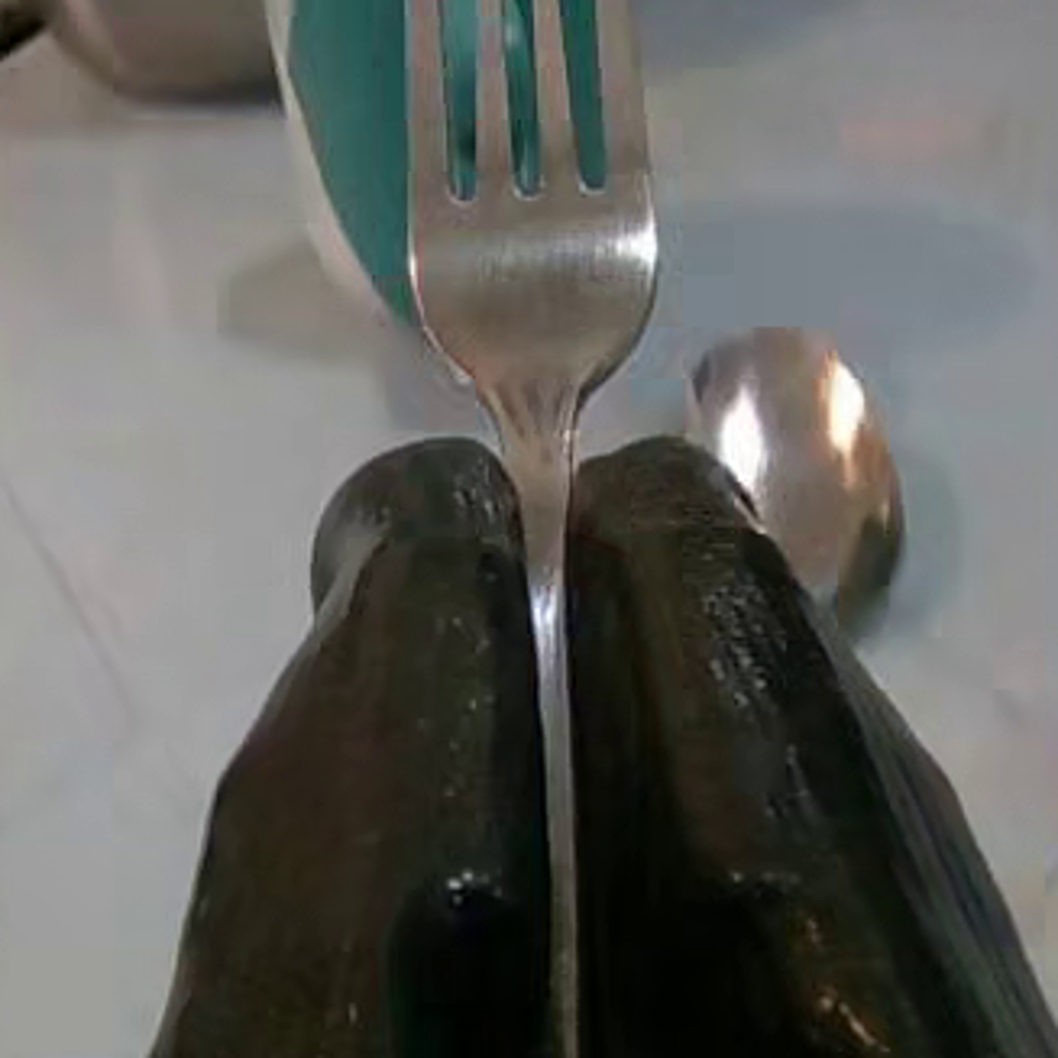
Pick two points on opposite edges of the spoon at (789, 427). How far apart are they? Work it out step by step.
Actual size ~ 5.1 cm
Opposite edges: (719, 341), (899, 562)
Size in the image = sqrt((899 - 719)**2 + (562 - 341)**2) = 285 px
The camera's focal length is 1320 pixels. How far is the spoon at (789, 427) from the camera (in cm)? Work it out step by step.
Distance = focal length * actual size / size in the image = 1320 * 5.1 / 285 = 23.6 cm
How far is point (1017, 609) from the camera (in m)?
0.21
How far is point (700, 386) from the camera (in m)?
0.23
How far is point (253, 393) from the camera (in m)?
0.30
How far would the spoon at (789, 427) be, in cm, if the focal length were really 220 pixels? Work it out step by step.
Distance = focal length * actual size / size in the image = 220 * 5.1 / 285 = 3.9 cm
